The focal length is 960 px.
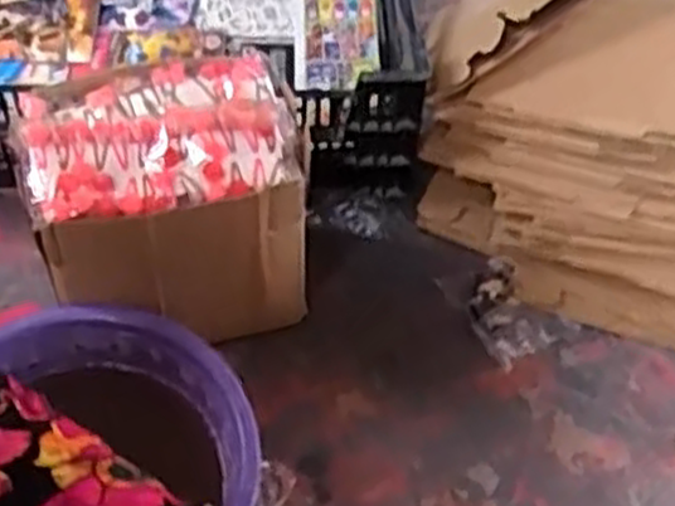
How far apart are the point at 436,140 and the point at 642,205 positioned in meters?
0.221

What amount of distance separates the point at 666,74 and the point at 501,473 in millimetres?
433

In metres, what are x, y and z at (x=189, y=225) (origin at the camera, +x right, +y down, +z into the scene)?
(-0.123, -0.022, 0.797)

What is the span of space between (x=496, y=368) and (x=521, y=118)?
24.5 cm

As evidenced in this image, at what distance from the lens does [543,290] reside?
1.000 meters

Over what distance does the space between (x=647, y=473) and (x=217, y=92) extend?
0.530 m

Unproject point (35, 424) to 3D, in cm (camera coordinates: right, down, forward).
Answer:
(-9.5, 5.4, 30.1)

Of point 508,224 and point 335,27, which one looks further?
point 335,27

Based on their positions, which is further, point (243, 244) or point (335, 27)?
point (335, 27)

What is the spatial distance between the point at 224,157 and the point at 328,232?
265mm

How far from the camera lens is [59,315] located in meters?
0.852

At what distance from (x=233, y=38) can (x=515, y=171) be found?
384 mm

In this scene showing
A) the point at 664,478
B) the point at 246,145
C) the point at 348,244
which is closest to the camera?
the point at 246,145

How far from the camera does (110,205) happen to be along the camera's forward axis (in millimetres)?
778

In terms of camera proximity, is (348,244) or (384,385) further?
(348,244)

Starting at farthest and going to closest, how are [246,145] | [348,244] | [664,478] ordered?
[348,244]
[664,478]
[246,145]

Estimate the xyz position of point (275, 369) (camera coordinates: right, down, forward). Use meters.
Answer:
(-0.061, 0.113, 0.934)

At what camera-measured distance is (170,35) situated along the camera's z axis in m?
1.131

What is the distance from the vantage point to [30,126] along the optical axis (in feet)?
2.579

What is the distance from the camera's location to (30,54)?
43.76 inches

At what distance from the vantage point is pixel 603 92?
98.9 cm

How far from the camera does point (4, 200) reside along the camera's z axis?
3.488 ft

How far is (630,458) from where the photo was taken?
0.911 m
